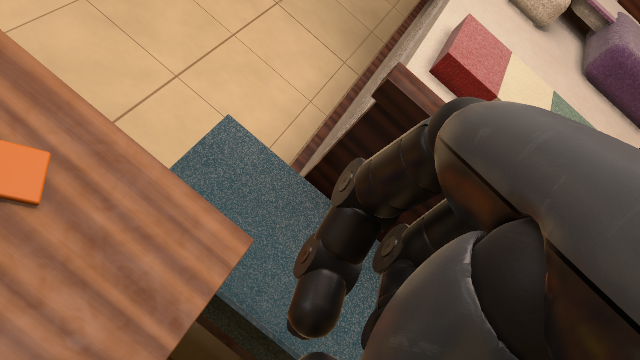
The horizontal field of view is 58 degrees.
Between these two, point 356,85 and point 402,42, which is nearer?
point 356,85

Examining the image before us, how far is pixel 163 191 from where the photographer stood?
2.457 ft

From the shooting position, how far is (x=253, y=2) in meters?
2.596

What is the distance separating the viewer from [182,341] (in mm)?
1532

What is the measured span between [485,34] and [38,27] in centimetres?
140.7

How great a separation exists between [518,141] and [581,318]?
0.039 meters

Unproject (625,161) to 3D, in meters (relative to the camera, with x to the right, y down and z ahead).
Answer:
(0.044, -0.003, 0.083)

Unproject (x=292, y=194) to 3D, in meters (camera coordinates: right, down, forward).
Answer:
(-0.064, 0.034, 1.338)

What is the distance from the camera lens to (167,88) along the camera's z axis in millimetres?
2011

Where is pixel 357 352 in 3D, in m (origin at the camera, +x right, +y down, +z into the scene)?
(0.077, 0.356, 1.189)

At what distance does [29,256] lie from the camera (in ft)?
2.000

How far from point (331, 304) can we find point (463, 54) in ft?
4.965

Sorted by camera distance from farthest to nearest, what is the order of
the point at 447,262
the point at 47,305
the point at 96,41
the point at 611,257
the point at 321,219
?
the point at 96,41 → the point at 321,219 → the point at 47,305 → the point at 447,262 → the point at 611,257

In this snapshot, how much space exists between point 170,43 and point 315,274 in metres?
2.121

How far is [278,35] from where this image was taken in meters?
2.561

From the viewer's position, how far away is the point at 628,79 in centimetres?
220.3

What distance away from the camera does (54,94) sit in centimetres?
73.9

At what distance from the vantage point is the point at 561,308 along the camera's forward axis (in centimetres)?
7.3

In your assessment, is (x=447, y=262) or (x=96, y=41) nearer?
(x=447, y=262)

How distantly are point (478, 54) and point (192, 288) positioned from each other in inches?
47.96

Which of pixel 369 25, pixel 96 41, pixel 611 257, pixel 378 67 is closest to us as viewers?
pixel 611 257

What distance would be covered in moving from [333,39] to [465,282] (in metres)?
2.801

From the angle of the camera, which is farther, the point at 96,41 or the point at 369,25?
the point at 369,25
